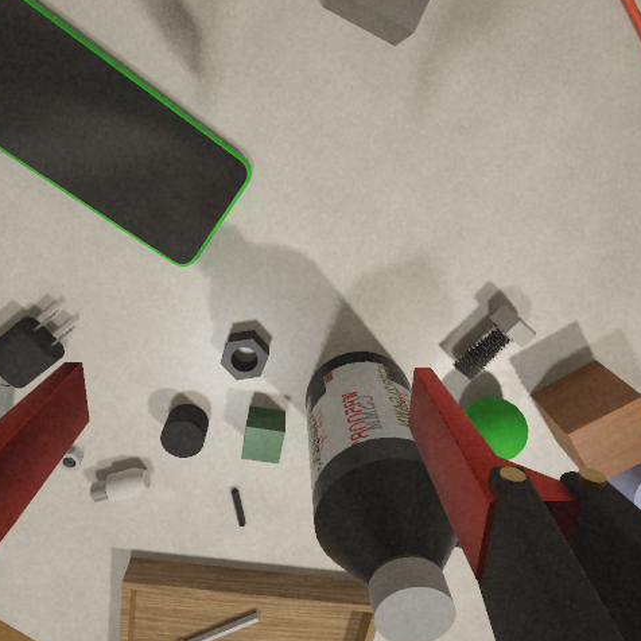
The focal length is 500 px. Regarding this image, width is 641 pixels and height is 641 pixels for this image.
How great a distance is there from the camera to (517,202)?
0.284 metres

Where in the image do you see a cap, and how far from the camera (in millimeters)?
[185,431], 303 millimeters

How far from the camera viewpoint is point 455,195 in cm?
28.1

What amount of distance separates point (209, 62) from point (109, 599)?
15.14 inches

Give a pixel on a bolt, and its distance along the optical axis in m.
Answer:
(494, 342), 0.297 m

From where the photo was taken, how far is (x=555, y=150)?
0.275 metres

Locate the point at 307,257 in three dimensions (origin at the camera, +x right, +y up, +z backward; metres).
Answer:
(-0.008, 0.036, -0.288)

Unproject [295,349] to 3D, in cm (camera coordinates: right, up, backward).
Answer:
(-1.6, -1.8, -30.9)

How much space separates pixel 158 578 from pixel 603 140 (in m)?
0.397

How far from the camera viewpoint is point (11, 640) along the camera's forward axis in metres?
1.622

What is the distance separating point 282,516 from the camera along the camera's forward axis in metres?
0.357

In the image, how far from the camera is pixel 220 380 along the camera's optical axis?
31.4cm

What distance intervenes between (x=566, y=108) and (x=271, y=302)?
190 millimetres

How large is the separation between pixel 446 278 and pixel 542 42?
12.8cm

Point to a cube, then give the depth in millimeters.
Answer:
[264, 435], 303 millimeters

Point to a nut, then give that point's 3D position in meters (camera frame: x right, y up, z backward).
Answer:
[243, 366], at (-0.048, -0.029, -0.303)

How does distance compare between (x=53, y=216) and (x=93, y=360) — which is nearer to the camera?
(x=53, y=216)

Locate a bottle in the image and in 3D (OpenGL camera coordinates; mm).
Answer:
[379, 496], at (24, -72, -206)

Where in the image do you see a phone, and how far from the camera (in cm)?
[92,127], 24.7 cm

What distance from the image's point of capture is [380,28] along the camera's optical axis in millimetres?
232

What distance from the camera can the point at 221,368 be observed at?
1.020ft
